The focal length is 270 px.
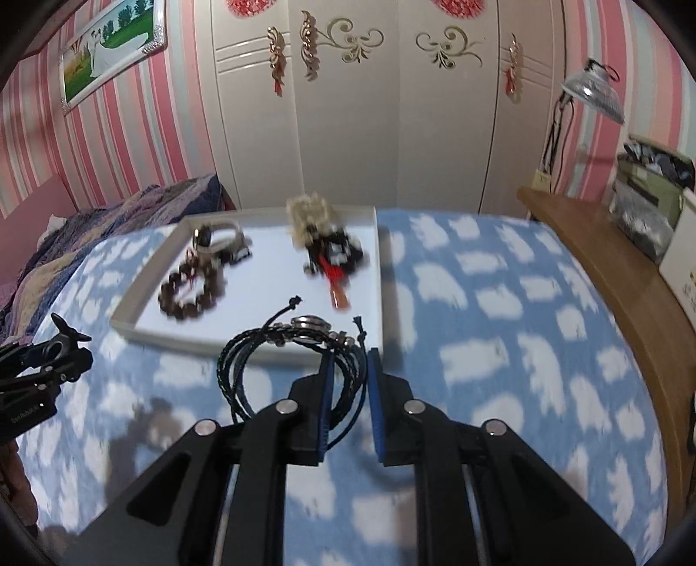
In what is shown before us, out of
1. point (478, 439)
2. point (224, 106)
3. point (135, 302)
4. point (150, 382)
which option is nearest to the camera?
point (478, 439)

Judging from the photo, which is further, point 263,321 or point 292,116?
point 292,116

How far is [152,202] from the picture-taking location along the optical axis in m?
1.094

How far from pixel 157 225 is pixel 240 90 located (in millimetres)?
650

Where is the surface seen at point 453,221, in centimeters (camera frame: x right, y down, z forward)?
(17.4, -10.8, 41.1)

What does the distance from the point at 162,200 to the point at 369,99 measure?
1141mm

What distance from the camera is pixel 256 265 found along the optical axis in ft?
1.136

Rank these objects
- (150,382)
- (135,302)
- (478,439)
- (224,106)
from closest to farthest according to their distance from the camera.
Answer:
(478,439) < (150,382) < (135,302) < (224,106)

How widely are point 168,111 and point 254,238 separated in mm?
1750

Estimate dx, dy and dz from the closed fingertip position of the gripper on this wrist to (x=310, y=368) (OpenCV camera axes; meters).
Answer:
(-0.037, 0.040, 0.112)

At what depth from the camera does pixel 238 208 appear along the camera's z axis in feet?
3.780

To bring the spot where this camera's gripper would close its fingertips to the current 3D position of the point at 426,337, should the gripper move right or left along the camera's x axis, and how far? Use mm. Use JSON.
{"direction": "right", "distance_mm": 78}

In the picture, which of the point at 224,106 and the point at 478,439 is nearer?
the point at 478,439

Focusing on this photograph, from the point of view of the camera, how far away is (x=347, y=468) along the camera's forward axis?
0.569 feet

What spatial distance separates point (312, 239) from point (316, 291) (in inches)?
2.86

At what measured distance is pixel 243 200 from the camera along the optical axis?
112.9 cm

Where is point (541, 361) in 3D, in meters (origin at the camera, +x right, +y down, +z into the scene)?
(0.206, 0.080, 0.223)

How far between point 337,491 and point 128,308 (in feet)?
1.084

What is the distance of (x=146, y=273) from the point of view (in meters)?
0.307

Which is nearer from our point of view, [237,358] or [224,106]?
[237,358]

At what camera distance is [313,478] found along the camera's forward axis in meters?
0.168

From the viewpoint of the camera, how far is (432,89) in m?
0.786

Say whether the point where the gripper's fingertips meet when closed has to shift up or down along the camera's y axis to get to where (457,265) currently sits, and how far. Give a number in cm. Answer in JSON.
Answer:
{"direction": "up", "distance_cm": 6.4}

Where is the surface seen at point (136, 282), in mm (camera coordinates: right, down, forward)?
(-294, -6, 286)

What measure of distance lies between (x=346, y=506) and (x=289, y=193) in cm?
115.2

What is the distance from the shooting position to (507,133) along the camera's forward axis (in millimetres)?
859

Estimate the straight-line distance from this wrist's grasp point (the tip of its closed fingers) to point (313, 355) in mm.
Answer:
105
